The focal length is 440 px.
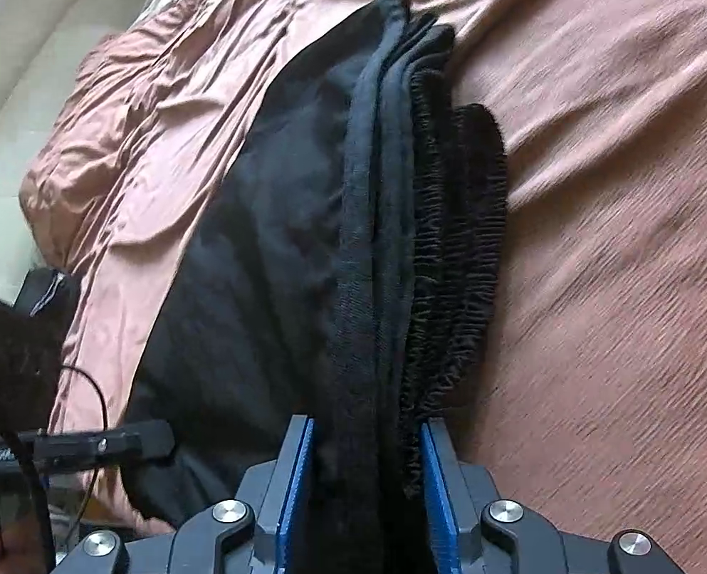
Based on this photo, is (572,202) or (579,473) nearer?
(579,473)

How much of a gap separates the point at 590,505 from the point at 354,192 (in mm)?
107

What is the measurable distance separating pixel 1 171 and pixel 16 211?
14.6 centimetres

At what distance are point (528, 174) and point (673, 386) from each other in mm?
85

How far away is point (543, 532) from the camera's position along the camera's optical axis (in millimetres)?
69

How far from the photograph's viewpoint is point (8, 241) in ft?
3.24

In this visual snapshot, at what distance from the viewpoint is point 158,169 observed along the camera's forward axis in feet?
1.75

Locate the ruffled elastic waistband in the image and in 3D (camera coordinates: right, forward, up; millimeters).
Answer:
(457, 238), at (32, 139, 15)

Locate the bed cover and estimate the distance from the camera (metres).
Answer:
(692, 266), 0.101 metres

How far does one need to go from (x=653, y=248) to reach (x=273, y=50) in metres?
0.39

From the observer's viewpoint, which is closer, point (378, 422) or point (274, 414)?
point (378, 422)

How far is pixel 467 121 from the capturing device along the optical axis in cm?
15.3

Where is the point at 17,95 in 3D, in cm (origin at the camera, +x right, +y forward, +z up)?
(-100.6, 102.5, 60.5)

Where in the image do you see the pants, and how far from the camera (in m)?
(265, 266), 0.157 m

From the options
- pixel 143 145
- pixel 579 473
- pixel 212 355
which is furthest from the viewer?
pixel 143 145

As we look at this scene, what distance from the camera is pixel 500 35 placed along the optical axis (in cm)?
18.0

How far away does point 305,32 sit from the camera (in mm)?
343

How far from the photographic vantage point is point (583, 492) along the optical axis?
0.345ft

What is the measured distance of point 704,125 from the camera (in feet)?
0.35

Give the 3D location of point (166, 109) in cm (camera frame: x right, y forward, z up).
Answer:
(-28.6, 63.6, 27.9)
